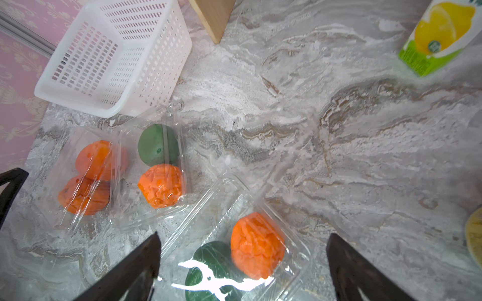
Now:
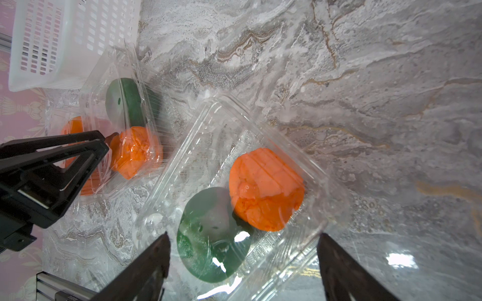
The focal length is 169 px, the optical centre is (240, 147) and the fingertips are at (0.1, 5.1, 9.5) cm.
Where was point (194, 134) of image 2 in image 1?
[213, 191]
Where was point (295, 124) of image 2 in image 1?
[295, 207]
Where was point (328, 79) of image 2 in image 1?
[323, 182]
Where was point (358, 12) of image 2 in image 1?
[346, 146]
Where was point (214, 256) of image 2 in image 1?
out of view
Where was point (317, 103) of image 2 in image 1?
[313, 197]
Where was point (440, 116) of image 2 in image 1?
[389, 233]
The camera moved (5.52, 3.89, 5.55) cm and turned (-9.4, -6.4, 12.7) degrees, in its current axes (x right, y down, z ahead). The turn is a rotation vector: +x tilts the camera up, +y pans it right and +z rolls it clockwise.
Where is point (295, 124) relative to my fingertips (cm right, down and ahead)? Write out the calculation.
Same point in image 1: (295, 207)
Lens distortion: small, but non-square pixels can throw off triangulation
Estimated depth ≈ 16.9 cm
Right of the camera = (x − centre x) × depth ÷ focal length = (295 − 240) × 16.9 ÷ 169 = 5.5 cm
Down from the camera = (y − centre y) × depth ÷ focal length = (124 − 147) × 16.9 ÷ 169 = -2.3 cm
Offset = (right, down, depth) − fingertips = (5.5, -2.3, 16.9) − (0.1, 5.1, 9.5) = (5.4, -7.4, 7.4) cm
Between the fingers? no
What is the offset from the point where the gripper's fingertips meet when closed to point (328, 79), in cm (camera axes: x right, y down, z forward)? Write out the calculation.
Same point in image 1: (323, 182)
Lens distortion: small, but non-square pixels can throw off triangulation
Estimated depth ≈ 15.7 cm
Right of the camera ≈ 8.1 cm
Down from the camera ≈ -5.9 cm
Offset = (right, down, depth) − fingertips = (8.1, -5.9, 15.7) − (0.1, 5.1, 9.5) = (8.0, -11.0, 6.2) cm
Between the fingers? no
